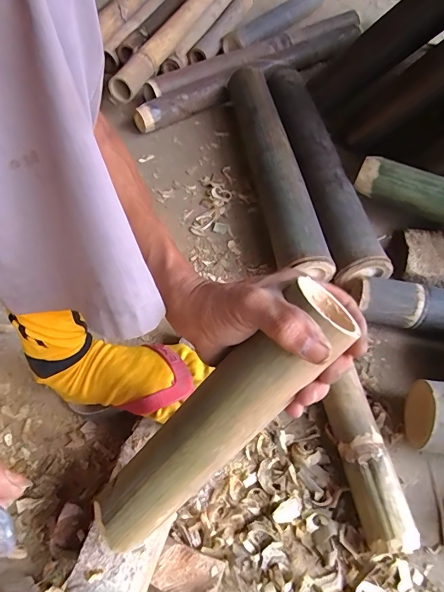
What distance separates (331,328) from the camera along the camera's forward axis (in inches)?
8.55

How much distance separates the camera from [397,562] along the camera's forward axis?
39.0cm

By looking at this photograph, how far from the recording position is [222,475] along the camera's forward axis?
43.8cm

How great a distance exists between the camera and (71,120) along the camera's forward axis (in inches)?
6.67

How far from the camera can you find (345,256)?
1.737ft

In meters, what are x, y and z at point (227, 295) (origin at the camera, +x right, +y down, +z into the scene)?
(0.004, -0.001, 0.246)

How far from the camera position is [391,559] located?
38.9 cm

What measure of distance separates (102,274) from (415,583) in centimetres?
42.7

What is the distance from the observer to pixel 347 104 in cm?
89.4

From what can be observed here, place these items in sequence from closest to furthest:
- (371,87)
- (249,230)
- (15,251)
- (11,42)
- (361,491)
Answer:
(11,42)
(15,251)
(361,491)
(249,230)
(371,87)

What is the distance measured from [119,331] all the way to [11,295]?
0.099 meters

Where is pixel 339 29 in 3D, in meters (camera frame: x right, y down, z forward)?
(0.302, -0.686, 0.994)

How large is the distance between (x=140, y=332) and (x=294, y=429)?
11.46 inches

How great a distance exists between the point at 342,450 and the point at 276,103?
63.4cm

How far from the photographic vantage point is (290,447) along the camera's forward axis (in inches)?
17.78

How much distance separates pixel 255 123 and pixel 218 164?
9.9 cm

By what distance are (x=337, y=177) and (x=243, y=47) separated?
20.14 inches

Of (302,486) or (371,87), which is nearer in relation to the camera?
(302,486)

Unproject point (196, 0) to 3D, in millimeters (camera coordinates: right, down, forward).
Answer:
(-61, -698, 911)

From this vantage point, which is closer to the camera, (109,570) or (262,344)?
(262,344)

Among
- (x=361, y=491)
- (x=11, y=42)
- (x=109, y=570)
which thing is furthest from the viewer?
(x=361, y=491)

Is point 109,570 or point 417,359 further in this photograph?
point 417,359

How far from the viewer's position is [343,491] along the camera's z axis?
420 millimetres
